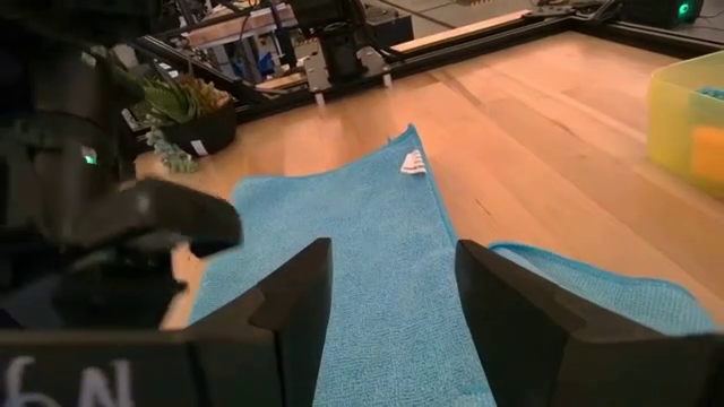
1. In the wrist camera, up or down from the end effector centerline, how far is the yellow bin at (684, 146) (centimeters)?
up: 0.2 centimetres
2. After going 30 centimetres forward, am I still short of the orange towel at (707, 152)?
nope
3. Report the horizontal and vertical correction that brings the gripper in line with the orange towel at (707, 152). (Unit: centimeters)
right: 22.3 centimetres, up: 0.1 centimetres
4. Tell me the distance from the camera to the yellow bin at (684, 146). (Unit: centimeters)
26.1 centimetres
